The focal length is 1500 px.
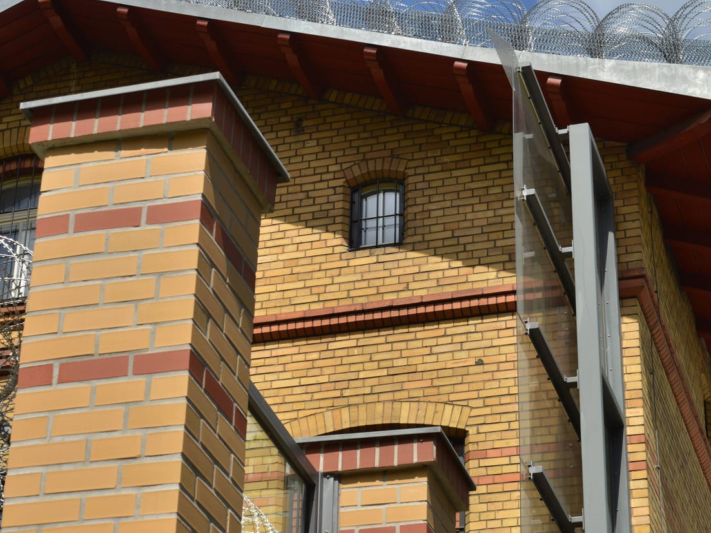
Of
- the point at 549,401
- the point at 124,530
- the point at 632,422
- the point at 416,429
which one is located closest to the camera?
the point at 124,530

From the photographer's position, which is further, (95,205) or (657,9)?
(657,9)

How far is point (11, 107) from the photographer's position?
15.7 m

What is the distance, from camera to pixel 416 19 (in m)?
14.4

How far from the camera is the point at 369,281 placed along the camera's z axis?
537 inches

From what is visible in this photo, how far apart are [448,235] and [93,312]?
9069 mm

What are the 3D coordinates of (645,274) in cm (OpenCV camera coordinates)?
(245, 6, 1282)

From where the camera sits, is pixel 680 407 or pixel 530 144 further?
pixel 680 407

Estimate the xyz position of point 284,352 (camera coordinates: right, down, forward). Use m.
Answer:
(-0.65, 0.78, 13.69)

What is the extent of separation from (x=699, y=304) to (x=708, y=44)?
111 inches

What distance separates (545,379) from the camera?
20.3ft

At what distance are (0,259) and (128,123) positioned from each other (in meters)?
10.5

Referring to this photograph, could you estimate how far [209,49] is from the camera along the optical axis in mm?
14744

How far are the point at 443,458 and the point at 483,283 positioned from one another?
5486 mm

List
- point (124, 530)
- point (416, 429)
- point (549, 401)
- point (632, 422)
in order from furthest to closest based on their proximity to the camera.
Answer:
1. point (632, 422)
2. point (416, 429)
3. point (549, 401)
4. point (124, 530)

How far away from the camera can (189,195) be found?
4.82 metres

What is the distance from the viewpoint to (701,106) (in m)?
12.7

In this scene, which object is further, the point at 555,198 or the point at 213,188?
the point at 555,198

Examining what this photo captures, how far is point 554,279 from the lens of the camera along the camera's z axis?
261 inches

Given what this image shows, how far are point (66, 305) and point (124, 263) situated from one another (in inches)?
8.8

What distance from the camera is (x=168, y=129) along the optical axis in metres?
4.96

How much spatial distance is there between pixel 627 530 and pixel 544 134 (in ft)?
6.02

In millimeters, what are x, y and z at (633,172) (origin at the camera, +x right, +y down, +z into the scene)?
(2441, -827, 13302)
